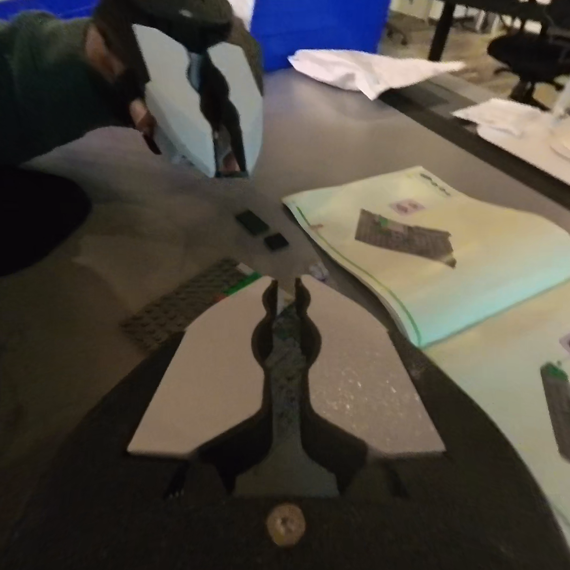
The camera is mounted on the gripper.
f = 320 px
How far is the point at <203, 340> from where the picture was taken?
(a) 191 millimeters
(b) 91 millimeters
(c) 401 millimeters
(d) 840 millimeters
(b) 91 millimeters
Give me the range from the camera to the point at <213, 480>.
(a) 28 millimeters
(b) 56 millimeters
(b) 56 millimeters
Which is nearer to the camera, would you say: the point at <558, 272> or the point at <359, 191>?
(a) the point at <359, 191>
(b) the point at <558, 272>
(b) the point at <558, 272>
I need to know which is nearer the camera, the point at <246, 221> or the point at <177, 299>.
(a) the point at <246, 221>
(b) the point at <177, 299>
(b) the point at <177, 299>
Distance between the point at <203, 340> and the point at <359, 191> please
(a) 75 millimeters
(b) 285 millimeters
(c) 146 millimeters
(b) 285 millimeters
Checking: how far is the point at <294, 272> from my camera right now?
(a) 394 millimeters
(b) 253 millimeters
(b) 253 millimeters
